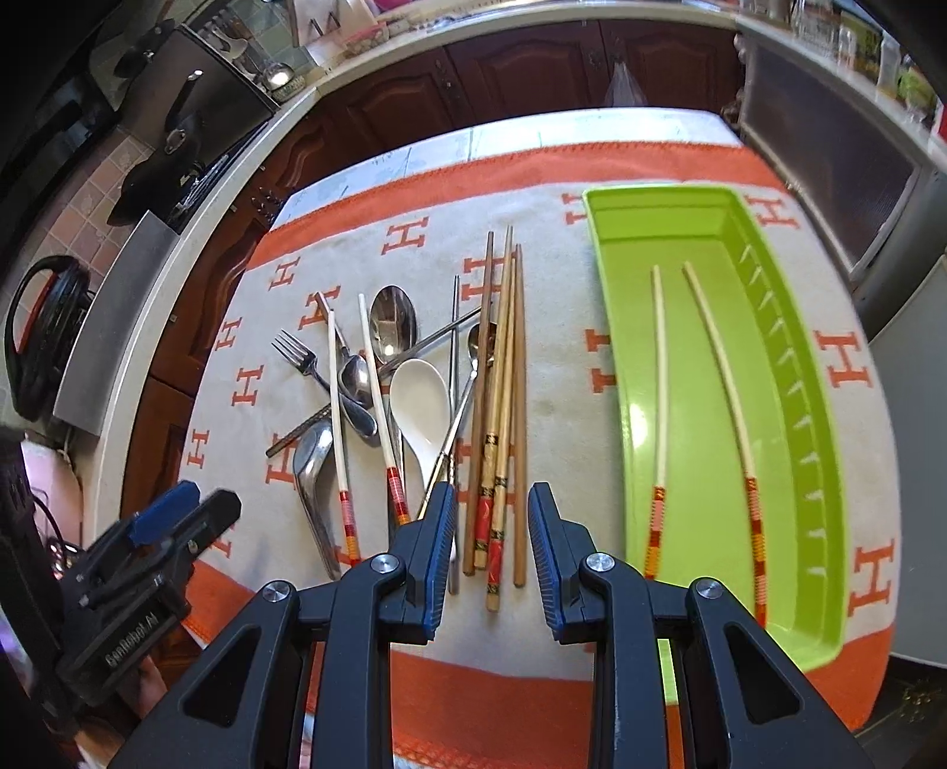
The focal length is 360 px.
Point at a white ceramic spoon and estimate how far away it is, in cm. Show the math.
Pixel: (419, 401)
Opposite edges: (398, 426), (450, 419)
Span in pixels = √((450 − 398)² + (426 − 419)²) = 52 px
Real span ≈ 3.5 cm
Depth = focal length × real span ÷ span in pixels = 360 × 3.5 ÷ 52 = 24.2 cm
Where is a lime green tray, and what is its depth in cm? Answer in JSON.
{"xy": [666, 225], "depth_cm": 22.5}
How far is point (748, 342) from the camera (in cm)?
18.9
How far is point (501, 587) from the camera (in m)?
0.19
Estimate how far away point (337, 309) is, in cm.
31.0
